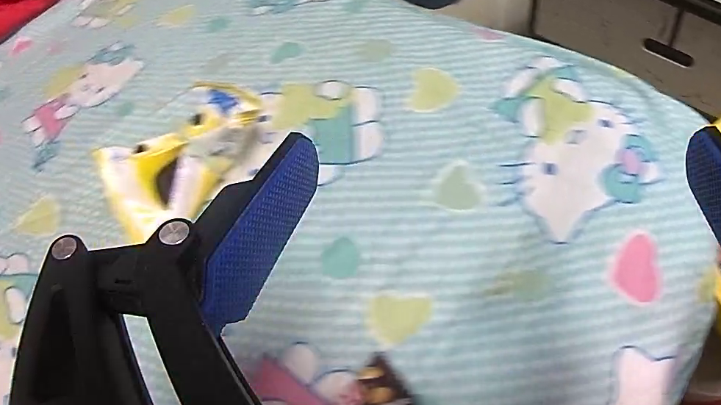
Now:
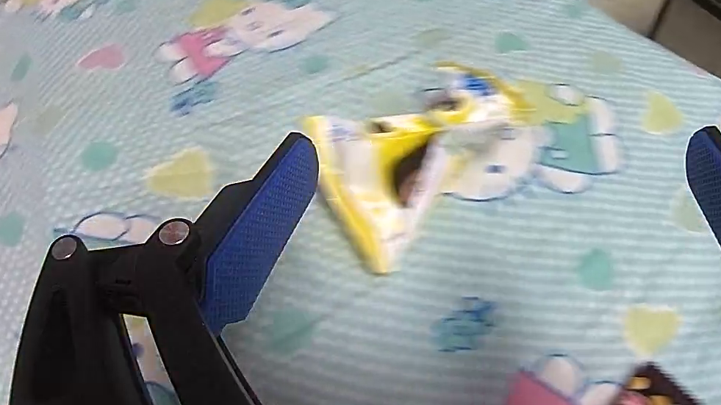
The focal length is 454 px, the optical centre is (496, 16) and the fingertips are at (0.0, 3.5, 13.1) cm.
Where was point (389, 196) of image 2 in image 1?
[158, 206]
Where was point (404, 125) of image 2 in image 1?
[159, 143]
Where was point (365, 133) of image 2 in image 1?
[129, 155]
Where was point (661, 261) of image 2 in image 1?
[414, 244]
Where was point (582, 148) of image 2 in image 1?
[341, 140]
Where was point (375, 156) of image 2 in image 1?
[137, 173]
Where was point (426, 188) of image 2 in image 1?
[179, 194]
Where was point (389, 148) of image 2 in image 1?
[147, 165]
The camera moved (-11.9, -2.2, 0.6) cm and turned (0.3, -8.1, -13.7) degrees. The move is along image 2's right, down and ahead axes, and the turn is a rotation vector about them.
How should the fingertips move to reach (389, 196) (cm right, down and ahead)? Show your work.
Match in image 1: (158, 206)
Lens distortion: too large to triangulate
Depth: about 18.6 cm
Right of the camera: about -4.7 cm
Down from the camera: about 7.9 cm
From the fingertips = (right, down, depth) - fingertips = (-4.7, 7.9, 18.6) - (0.0, 3.5, 13.1) = (-4.7, 4.4, 5.5) cm
Between the fingers? no
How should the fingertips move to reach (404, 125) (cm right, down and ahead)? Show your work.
Match in image 1: (159, 143)
Lens distortion: too large to triangulate
Depth: about 20.0 cm
Right of the camera: about -4.2 cm
Down from the camera: about 4.9 cm
From the fingertips = (right, down, depth) - fingertips = (-4.2, 4.9, 20.0) - (0.0, 3.5, 13.1) = (-4.2, 1.4, 6.9) cm
Between the fingers? no
